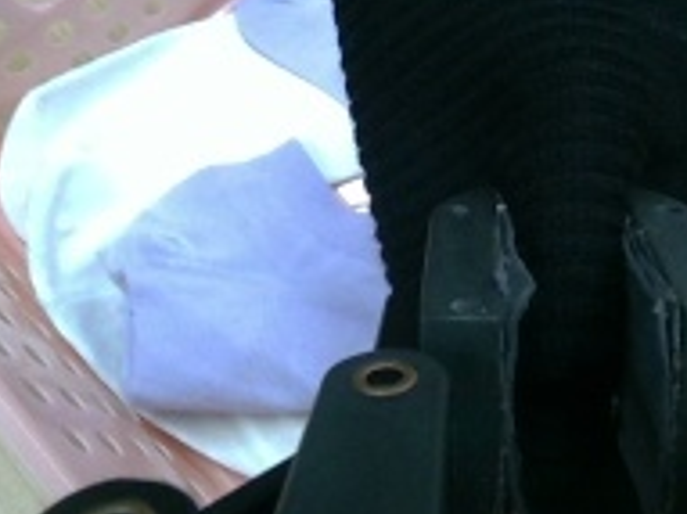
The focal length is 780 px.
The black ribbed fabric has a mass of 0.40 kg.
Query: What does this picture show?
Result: A dark gripper is in front of black ribbed fabric, with white and light purple cloth lying in a pink plastic basket.
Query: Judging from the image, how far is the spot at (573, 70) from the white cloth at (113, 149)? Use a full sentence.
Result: The spot at (573, 70) and the white cloth at (113, 149) are 8.1 inches apart.
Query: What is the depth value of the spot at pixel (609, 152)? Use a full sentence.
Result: The depth of the spot at pixel (609, 152) is 3.7 inches.
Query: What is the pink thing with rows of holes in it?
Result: a plastic basket
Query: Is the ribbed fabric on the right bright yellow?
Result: No, it is black.
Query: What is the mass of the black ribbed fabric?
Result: 0.40 kg
